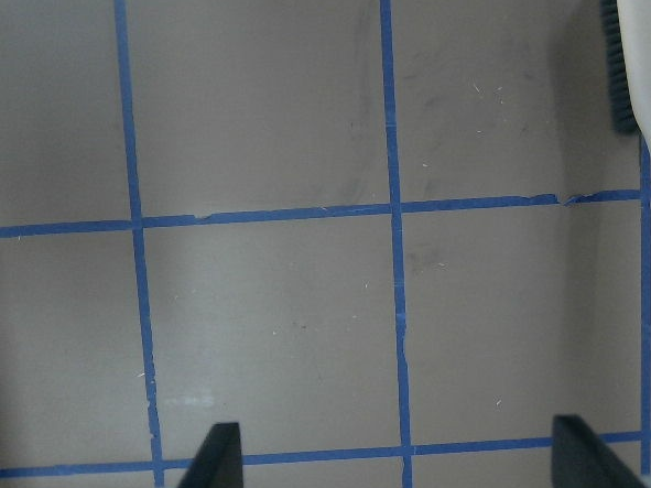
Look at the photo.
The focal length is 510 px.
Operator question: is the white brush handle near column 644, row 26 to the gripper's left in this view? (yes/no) no
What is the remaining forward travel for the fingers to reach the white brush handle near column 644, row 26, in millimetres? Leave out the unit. 282
